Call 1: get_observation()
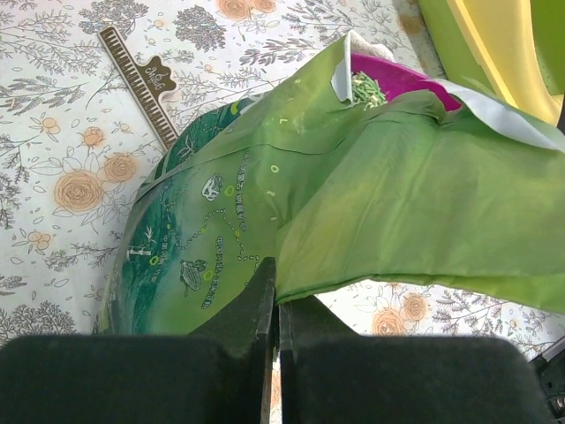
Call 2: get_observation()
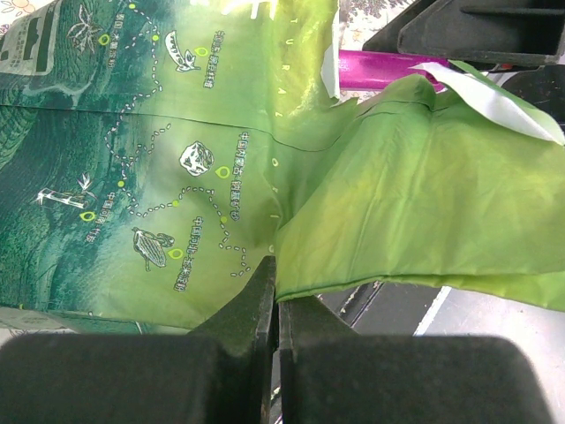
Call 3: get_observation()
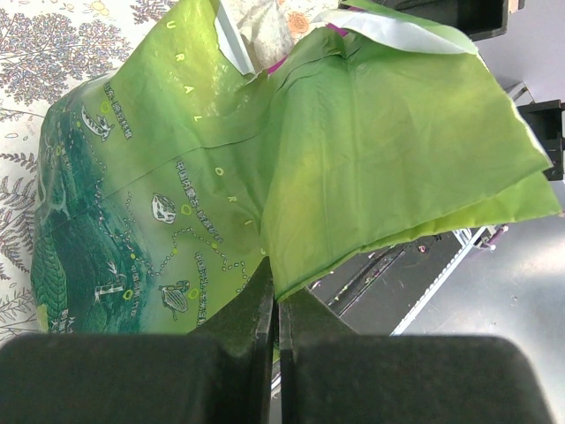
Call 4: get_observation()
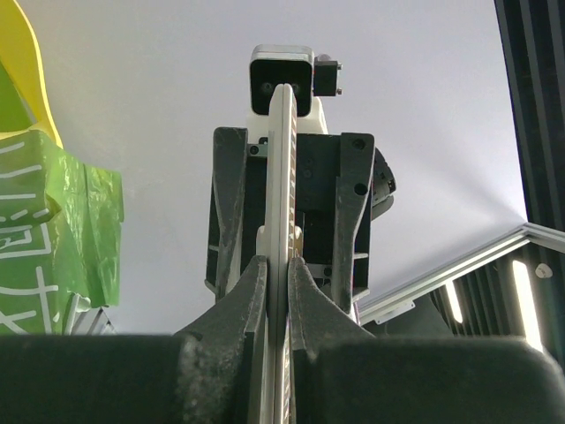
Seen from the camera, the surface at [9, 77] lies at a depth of 54.8 centimeters.
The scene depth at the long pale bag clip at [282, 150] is 14.2 centimeters.
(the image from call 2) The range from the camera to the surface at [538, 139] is 11.8 centimeters.
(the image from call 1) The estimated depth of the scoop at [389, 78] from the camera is 20.9 centimeters.
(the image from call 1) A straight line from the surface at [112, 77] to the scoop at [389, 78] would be 29.1 centimeters long.
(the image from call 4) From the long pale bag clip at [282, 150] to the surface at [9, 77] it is 59.3 centimeters.
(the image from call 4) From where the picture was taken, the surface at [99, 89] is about 64.5 centimeters away.
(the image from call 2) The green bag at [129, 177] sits 15.8 centimeters from the camera.
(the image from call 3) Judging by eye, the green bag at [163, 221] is 16.6 centimeters from the camera.
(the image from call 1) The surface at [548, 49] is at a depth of 62.2 centimeters.
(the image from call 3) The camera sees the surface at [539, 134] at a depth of 40.0 centimeters.
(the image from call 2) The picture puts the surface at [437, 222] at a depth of 11.5 centimeters.
